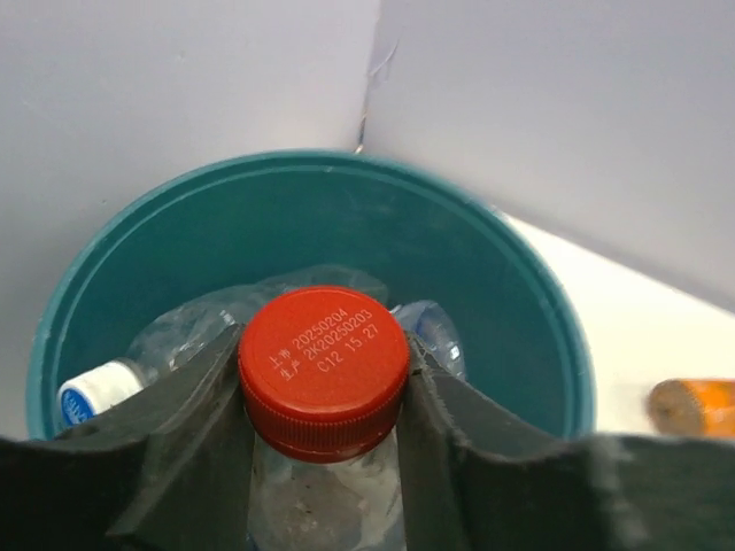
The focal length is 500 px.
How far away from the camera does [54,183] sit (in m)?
0.29

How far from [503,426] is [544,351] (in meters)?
0.18

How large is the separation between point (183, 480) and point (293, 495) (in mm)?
54

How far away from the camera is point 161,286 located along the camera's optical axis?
28.3 centimetres

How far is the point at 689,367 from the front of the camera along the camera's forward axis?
567 mm

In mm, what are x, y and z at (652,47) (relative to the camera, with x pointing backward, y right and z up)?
(-486, 271, 217)

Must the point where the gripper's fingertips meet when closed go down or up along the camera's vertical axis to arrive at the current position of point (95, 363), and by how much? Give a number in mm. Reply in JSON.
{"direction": "down", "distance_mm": 24}

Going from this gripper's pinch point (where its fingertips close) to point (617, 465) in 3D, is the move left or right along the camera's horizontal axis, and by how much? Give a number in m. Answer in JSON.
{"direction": "right", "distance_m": 0.030}

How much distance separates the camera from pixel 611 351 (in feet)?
1.87

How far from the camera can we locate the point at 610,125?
0.55 metres

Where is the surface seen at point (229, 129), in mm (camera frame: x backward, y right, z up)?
(-426, -120, 127)

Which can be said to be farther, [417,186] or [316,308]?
[417,186]

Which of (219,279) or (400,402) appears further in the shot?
(219,279)

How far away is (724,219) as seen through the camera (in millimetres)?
562

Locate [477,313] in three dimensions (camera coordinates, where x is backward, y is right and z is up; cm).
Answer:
(-29.9, 6.5, -2.3)

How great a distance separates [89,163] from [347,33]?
0.35 meters

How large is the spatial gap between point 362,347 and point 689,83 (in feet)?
1.74

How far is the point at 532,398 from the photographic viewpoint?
25.1 centimetres

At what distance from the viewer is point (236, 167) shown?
0.933 ft

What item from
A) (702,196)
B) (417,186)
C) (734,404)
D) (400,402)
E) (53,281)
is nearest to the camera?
(400,402)

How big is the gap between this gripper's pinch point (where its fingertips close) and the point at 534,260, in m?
0.15

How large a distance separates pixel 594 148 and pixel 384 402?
56.5 cm

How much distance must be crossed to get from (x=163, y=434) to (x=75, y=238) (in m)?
0.30

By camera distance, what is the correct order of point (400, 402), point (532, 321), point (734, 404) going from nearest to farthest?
1. point (400, 402)
2. point (532, 321)
3. point (734, 404)

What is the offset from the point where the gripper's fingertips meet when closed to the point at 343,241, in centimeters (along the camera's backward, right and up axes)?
(-18.2, -0.3, 4.1)

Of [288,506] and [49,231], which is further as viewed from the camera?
[49,231]

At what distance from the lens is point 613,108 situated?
541 mm
